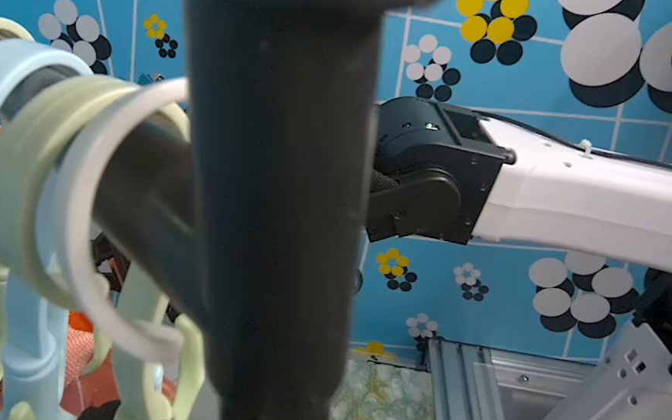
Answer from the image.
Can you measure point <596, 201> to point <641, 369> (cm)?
Estimated: 16.8 centimetres.
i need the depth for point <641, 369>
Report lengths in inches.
16.9 inches or so.
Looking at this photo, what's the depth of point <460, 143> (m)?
0.298 metres or so.
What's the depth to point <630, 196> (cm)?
Somewhere near 32.5 centimetres.
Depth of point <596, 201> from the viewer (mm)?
It's 323 millimetres away.
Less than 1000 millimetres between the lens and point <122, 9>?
yes
